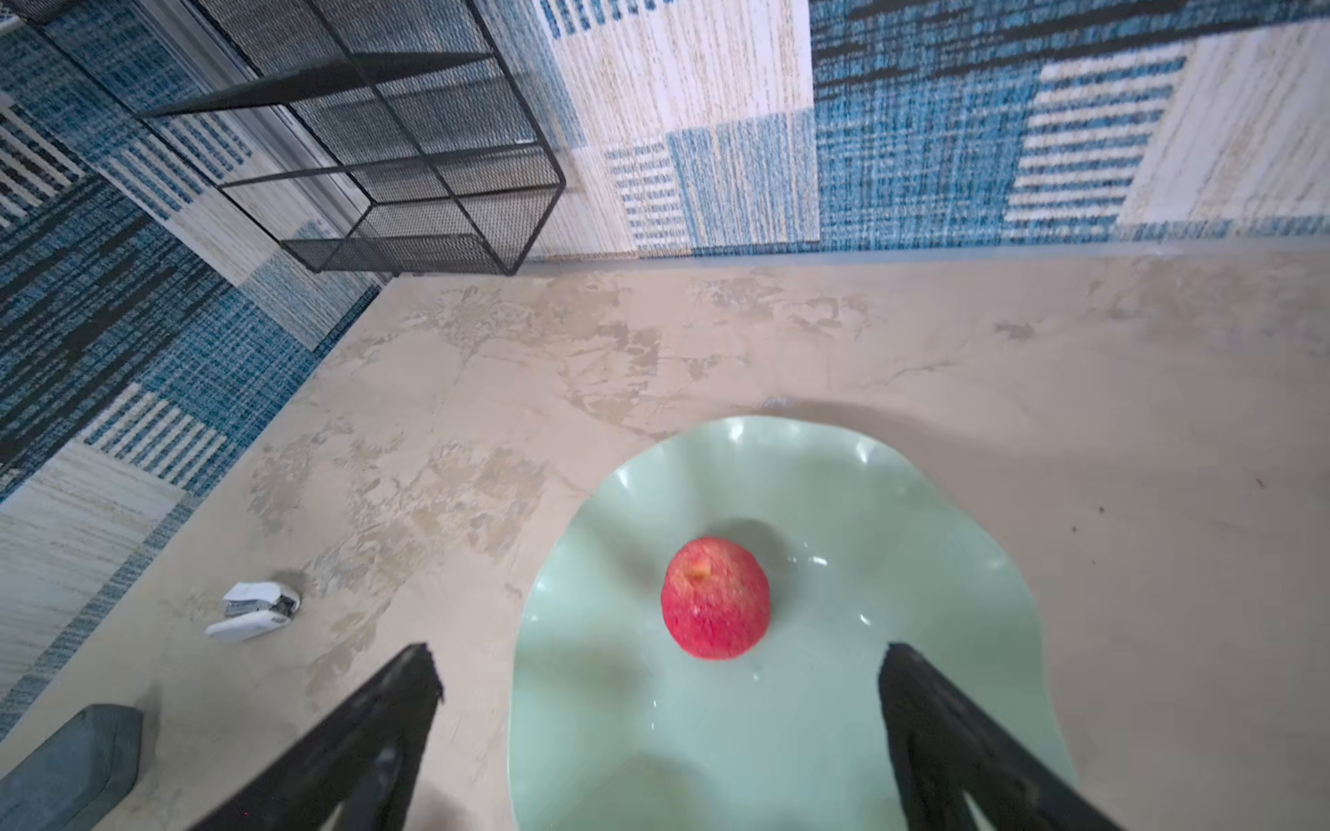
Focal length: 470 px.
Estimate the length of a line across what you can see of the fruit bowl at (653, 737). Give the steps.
Actual size: about 23.0 cm
Edges: (521, 623), (1040, 623)
Apparent size = 1040 - 521 = 519 px
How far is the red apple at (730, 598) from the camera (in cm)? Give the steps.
Actual size: about 5.5 cm
Edges: (661, 598), (769, 598)
Apparent size = 769 - 661 = 108 px
Distance from the camera = focal length * actual size / apparent size = 470 * 5.5 / 108 = 23.9 cm
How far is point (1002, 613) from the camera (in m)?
0.186
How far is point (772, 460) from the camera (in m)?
0.263
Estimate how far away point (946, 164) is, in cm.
36.1
